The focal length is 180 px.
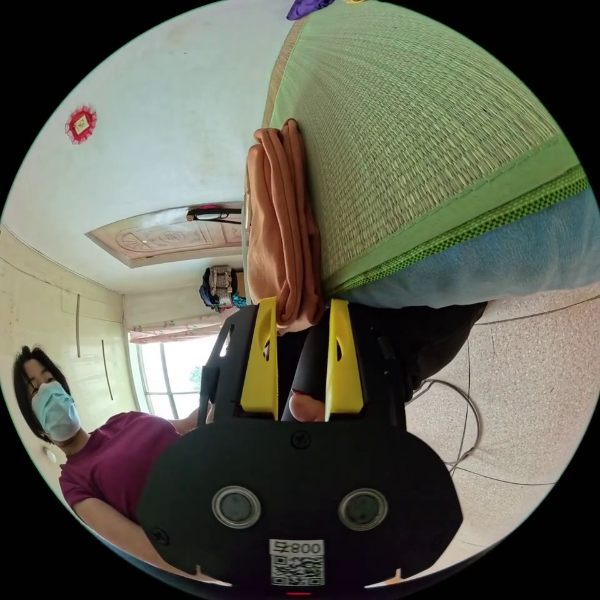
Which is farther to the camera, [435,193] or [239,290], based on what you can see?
[239,290]

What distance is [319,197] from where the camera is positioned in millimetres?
186

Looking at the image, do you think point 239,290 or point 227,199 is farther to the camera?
point 239,290

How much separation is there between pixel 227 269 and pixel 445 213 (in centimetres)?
252.4

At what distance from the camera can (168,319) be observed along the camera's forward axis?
102.33 inches

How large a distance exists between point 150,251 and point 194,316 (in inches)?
56.82

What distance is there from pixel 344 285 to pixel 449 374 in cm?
68.5

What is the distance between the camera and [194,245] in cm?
178.1

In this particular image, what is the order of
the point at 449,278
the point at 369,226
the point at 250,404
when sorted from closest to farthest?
1. the point at 250,404
2. the point at 449,278
3. the point at 369,226

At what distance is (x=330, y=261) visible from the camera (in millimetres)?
171

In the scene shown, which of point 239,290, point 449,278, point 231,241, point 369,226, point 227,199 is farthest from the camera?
point 239,290

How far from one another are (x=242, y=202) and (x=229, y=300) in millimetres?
1524

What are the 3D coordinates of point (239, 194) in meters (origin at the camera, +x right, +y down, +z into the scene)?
(-0.497, -0.837, 1.126)

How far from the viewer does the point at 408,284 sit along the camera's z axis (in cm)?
11.5

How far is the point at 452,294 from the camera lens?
0.104 m

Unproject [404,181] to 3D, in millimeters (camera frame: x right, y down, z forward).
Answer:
(60, -75, 80)

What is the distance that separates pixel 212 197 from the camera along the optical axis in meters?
1.083

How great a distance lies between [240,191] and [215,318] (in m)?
2.265

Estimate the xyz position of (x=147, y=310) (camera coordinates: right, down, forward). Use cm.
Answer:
(-292.7, 10.0, 247.8)

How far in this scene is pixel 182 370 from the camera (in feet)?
9.182

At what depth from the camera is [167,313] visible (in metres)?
2.605

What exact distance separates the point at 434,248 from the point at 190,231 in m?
1.991
